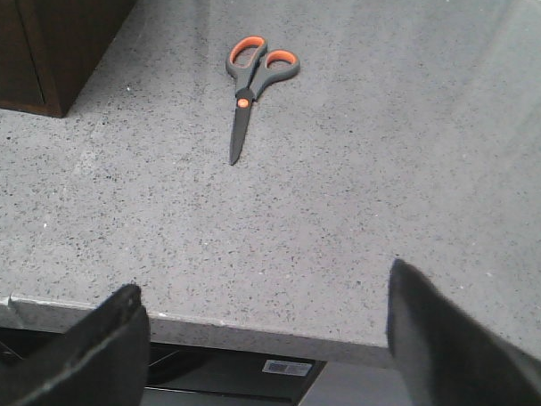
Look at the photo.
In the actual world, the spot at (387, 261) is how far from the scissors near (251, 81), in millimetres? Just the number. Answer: 233
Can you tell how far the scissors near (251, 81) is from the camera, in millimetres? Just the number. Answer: 455
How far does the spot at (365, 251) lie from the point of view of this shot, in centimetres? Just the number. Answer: 34.5
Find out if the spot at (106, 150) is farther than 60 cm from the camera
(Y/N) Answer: N
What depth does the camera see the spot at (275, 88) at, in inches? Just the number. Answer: 18.2
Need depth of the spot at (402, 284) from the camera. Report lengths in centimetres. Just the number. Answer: 10.7
